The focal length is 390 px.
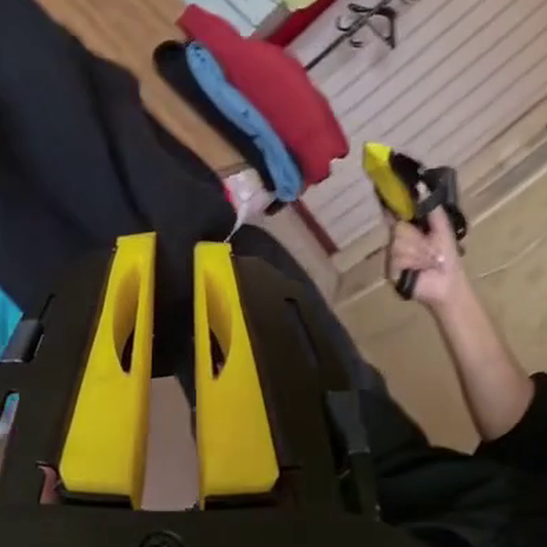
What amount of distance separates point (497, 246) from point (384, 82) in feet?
4.856

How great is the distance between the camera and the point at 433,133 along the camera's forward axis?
2441mm

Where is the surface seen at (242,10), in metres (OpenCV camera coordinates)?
(-0.106, -1.440, 1.863)

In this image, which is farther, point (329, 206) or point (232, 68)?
point (329, 206)

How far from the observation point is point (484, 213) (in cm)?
168.4

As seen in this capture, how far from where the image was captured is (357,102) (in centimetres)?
242.7

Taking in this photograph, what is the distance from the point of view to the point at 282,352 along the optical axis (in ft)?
0.292

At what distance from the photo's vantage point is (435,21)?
6.910 ft

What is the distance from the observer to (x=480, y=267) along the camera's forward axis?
1.343m

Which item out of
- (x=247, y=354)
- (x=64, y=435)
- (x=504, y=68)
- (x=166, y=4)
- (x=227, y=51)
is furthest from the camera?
(x=504, y=68)

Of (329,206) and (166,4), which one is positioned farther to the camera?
(329,206)

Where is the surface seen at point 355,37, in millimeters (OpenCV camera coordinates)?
(584, -1449, 2205)

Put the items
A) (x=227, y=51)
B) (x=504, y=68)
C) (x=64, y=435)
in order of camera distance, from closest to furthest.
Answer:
1. (x=64, y=435)
2. (x=227, y=51)
3. (x=504, y=68)

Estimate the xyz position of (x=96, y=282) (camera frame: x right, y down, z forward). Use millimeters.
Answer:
(-46, 3, 95)

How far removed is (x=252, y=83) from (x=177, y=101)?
130 millimetres

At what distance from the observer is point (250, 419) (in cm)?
7.4

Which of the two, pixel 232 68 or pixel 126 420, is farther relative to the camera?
pixel 232 68

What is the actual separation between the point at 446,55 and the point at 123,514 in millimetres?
2816

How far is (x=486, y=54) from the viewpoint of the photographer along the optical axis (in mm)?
2144

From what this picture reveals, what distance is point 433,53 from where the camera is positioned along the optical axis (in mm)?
2203

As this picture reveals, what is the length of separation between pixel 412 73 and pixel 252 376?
2.712m

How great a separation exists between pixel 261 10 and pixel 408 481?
2.227 meters

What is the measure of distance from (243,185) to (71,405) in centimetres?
56.1
